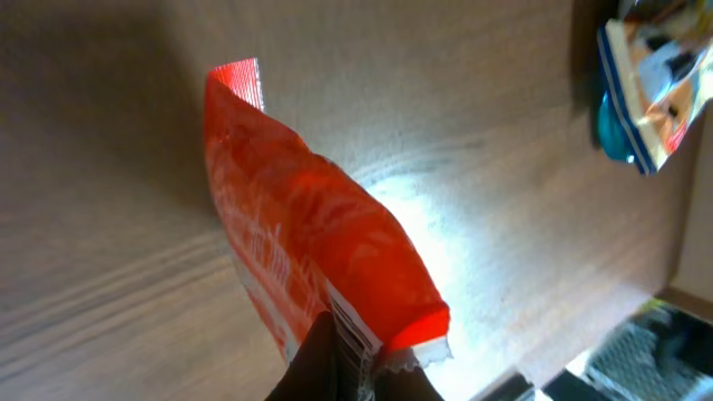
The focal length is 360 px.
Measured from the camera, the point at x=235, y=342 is 0.258 meters away.
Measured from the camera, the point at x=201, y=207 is 0.222 meters away.
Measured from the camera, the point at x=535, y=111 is 0.327 meters away.
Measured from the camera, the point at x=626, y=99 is 0.309 meters away.
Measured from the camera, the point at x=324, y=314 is 0.089 meters away.
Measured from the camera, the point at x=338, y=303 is 0.081 meters away.
